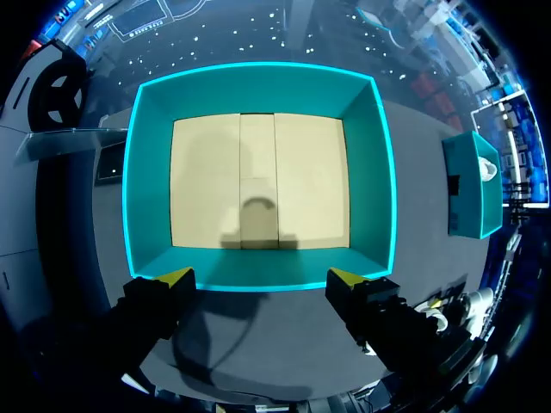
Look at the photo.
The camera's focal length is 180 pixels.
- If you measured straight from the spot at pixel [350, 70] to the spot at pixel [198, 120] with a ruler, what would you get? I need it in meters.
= 0.394
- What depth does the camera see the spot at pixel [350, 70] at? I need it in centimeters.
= 33.6
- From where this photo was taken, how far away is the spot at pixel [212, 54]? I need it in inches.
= 12.7
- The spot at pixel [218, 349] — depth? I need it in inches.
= 13.2
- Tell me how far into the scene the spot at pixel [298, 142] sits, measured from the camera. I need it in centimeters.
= 33.0
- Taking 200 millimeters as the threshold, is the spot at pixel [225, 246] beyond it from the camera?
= yep
